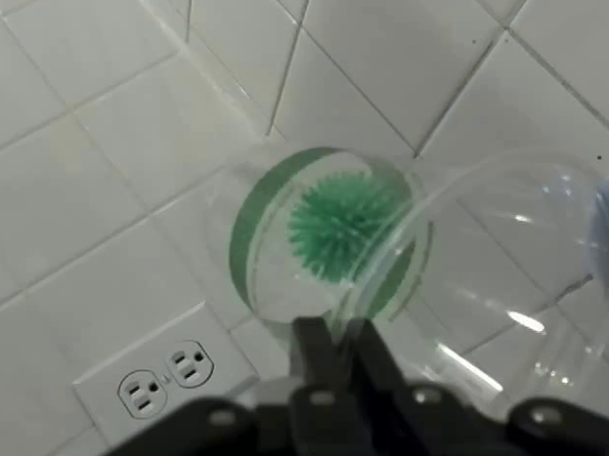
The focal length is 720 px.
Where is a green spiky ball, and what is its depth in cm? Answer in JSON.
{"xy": [343, 215], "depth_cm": 19.2}
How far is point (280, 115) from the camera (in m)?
0.551
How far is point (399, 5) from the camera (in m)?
0.375
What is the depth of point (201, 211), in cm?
56.6
